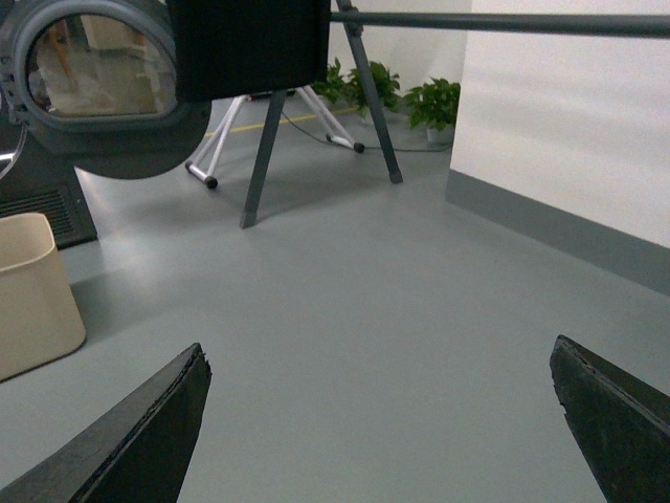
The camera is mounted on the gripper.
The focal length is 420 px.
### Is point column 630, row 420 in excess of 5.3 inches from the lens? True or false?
false

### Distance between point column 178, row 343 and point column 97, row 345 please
~17.9 centimetres

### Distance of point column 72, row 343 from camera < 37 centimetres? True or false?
false

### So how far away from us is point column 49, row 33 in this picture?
~89.7 centimetres

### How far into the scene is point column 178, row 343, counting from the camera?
~89.3 centimetres

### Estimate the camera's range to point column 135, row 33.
~92.3 centimetres

